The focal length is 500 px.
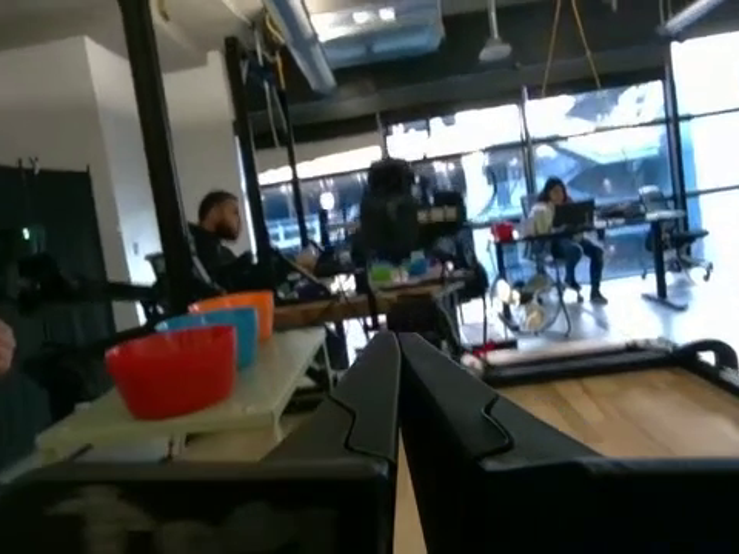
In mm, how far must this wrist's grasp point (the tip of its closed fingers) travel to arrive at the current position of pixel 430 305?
646

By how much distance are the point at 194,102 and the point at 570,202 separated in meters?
3.443

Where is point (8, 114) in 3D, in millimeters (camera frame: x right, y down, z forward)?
(-2754, -1239, 3725)

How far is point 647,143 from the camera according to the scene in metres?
4.583

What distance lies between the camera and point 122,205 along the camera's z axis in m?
3.760

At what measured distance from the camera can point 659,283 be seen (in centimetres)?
454.1

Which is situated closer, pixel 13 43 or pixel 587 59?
pixel 13 43

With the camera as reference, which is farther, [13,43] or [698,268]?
[698,268]

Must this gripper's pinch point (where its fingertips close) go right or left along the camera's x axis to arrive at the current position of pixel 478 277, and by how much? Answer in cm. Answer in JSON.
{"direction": "right", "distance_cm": 20.1}

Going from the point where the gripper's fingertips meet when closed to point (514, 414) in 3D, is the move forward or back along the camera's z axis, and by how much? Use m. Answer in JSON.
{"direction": "back", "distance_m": 0.038}

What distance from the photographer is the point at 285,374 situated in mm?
515

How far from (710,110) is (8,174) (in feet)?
17.995

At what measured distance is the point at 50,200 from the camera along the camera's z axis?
123.34 inches

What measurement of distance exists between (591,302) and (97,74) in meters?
4.630

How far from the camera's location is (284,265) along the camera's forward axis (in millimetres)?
1989

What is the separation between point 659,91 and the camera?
4529 mm

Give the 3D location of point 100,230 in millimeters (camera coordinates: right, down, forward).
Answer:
(-2034, -356, 3737)

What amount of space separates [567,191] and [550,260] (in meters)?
0.656

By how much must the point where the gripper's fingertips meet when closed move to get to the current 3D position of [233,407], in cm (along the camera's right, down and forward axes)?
(-12.8, 9.6, 33.0)

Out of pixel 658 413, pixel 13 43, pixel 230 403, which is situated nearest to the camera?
pixel 230 403

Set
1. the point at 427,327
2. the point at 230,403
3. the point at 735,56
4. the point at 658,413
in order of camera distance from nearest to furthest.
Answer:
the point at 230,403 → the point at 658,413 → the point at 427,327 → the point at 735,56

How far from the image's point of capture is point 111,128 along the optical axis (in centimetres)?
381.0

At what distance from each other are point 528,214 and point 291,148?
215.4cm

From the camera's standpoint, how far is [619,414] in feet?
2.020

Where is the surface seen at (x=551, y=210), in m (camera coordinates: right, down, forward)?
(1.542, -0.568, 4.278)

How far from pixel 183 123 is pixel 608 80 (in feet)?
12.697
